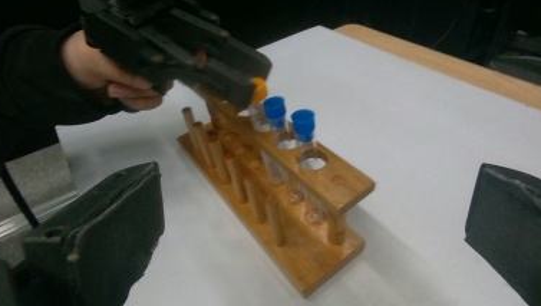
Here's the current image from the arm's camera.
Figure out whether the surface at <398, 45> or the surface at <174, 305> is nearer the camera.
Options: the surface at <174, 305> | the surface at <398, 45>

the surface at <174, 305>

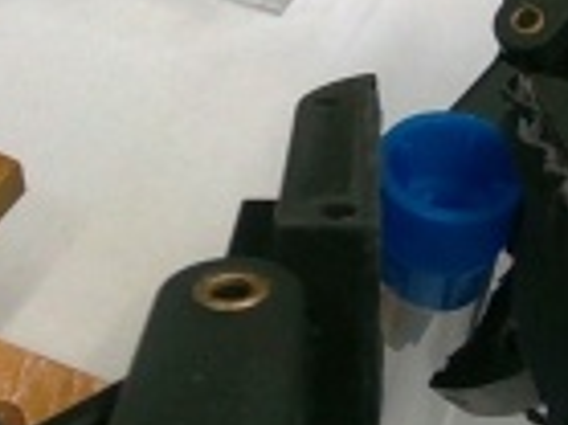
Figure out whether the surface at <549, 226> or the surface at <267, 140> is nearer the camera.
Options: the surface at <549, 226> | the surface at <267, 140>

the surface at <549, 226>

